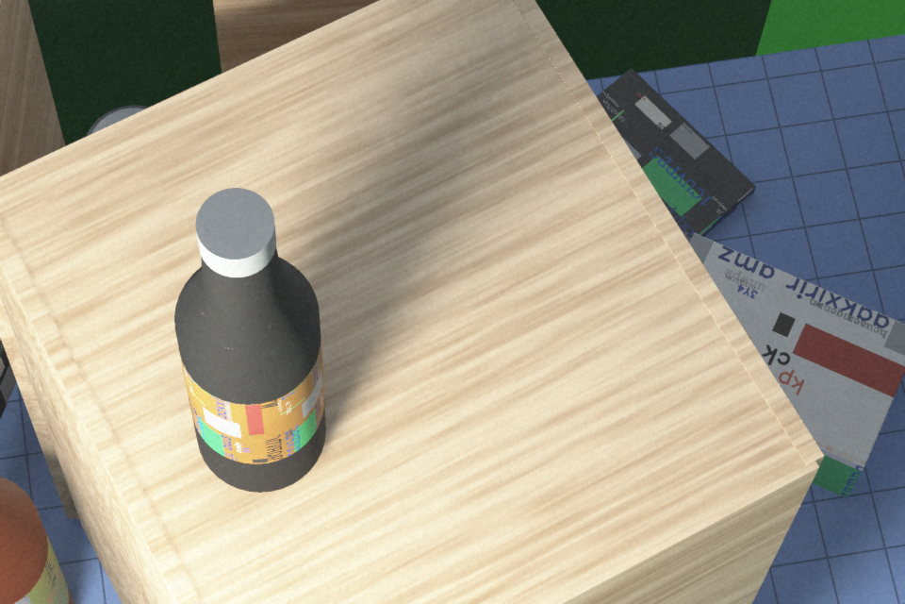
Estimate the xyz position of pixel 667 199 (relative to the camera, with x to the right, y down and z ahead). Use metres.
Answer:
(0.153, -0.073, 1.785)

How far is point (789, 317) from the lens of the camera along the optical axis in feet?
5.56

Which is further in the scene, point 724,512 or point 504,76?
point 504,76

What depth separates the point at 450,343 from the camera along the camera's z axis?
118.6 cm

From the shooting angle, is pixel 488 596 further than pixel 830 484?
No

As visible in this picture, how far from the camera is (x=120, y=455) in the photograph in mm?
1160

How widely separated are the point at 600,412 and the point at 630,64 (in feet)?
4.61

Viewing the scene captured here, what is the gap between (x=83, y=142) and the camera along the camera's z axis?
48.11 inches

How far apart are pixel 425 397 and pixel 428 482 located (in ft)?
0.14

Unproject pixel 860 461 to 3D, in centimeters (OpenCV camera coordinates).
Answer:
(26.8, 10.5, 165.5)

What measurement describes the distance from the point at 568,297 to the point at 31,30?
1.144 ft

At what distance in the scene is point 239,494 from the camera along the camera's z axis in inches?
45.46

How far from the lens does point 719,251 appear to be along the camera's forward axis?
171.1cm

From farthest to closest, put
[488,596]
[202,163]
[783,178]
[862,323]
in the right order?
[783,178]
[862,323]
[202,163]
[488,596]

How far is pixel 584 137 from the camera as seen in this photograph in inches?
48.43

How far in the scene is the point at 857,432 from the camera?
1663 mm

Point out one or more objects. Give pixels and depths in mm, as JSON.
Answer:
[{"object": "bottle", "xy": [251, 349], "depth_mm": 1012}]

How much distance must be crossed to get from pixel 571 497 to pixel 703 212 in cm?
65.4
